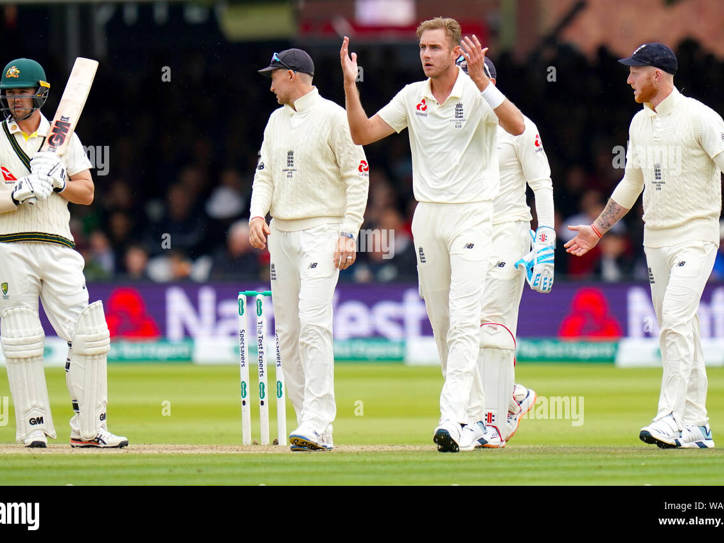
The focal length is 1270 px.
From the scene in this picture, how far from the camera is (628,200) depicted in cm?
776

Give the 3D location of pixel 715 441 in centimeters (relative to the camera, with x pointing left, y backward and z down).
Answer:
(-226, -813, 108)

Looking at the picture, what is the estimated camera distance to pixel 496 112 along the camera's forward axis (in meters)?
6.53

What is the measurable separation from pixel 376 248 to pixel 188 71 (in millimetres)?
4409

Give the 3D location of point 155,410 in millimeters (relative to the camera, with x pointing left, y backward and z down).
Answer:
(1663, -10263, 1119)

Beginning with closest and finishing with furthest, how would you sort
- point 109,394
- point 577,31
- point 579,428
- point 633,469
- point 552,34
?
point 633,469 < point 579,428 < point 109,394 < point 552,34 < point 577,31

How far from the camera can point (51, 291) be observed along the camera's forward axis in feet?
23.3

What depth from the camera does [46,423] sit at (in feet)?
23.5

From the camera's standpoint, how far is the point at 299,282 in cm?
728

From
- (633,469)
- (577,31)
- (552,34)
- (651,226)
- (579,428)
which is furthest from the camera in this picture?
(577,31)

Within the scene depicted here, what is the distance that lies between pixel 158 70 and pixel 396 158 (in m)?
3.48

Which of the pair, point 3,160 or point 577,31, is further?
point 577,31

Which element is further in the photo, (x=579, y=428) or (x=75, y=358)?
(x=579, y=428)

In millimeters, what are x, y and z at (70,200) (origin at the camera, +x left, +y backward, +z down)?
(1640, -7157, -401)

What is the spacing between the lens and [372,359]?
47.1 feet

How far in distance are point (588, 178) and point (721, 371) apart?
3.89 m

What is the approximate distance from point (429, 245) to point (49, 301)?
2.16 metres

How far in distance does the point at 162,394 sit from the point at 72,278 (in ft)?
14.7

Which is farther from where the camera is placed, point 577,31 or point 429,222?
point 577,31

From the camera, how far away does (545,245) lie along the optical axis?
23.7 ft

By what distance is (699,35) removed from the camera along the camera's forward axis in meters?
24.3

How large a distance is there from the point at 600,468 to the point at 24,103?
371 cm
